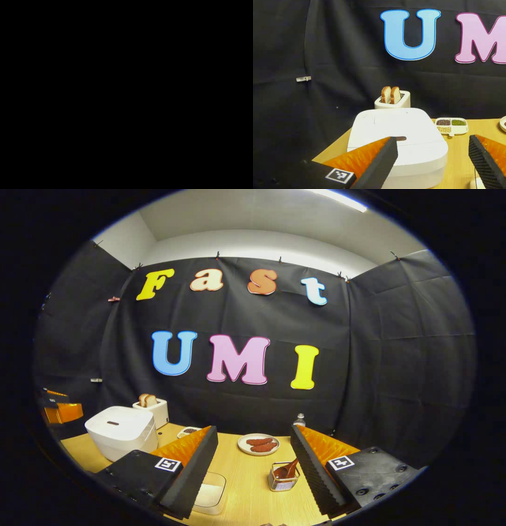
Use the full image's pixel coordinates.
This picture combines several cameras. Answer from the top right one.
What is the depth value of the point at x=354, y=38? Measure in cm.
It's 87.1 cm away.
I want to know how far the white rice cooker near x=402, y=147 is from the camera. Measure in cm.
Its depth is about 34.2 cm.
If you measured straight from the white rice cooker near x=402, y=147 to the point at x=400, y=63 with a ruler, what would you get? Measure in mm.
approx 582 mm
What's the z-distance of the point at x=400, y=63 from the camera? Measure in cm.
It's roughly 82.5 cm from the lens.
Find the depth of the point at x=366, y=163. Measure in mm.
Around 114 mm.
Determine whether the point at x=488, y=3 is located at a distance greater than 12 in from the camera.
yes
